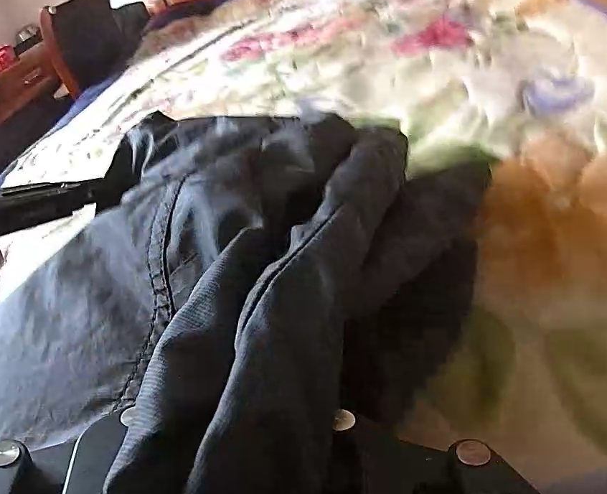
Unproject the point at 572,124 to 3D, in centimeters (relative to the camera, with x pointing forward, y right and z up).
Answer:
(25.9, 19.0, 7.9)

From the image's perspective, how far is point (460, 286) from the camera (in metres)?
0.191

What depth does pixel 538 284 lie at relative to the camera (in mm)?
178

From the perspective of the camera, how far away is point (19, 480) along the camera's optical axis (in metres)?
0.061

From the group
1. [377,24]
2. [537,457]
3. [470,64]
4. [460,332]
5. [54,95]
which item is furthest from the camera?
[54,95]

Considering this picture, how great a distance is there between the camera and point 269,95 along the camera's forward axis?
52.9 centimetres

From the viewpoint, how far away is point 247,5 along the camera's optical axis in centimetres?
131.9

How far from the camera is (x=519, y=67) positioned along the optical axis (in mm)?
351

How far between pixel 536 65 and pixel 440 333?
0.305m

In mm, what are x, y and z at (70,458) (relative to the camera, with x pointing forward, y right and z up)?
(72, -44, -43)

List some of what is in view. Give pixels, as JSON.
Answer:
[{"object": "garment", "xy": [210, 271]}]

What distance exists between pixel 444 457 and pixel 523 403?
0.256ft

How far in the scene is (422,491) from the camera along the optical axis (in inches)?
2.93

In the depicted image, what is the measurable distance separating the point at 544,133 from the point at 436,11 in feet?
1.407

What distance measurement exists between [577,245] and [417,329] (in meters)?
0.092

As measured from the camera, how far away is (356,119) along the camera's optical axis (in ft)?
1.254

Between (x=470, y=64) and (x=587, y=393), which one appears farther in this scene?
(x=470, y=64)
